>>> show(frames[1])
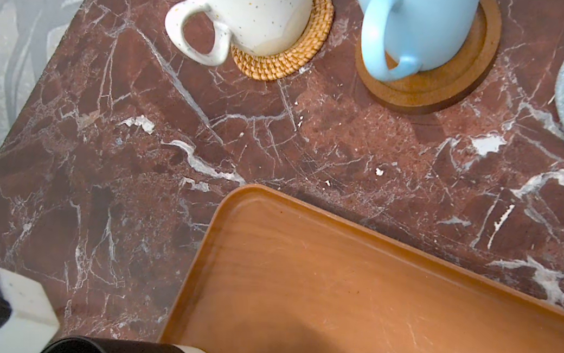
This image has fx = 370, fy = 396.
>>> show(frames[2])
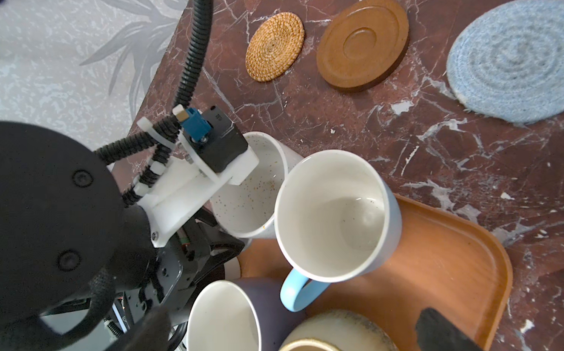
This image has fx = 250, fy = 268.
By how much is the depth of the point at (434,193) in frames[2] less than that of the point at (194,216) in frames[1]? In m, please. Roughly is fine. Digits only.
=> 0.12
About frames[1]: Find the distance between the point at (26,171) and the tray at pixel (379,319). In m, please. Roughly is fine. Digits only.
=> 0.46
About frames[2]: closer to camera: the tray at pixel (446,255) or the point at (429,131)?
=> tray at pixel (446,255)
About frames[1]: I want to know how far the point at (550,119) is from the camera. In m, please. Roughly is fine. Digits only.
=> 0.24
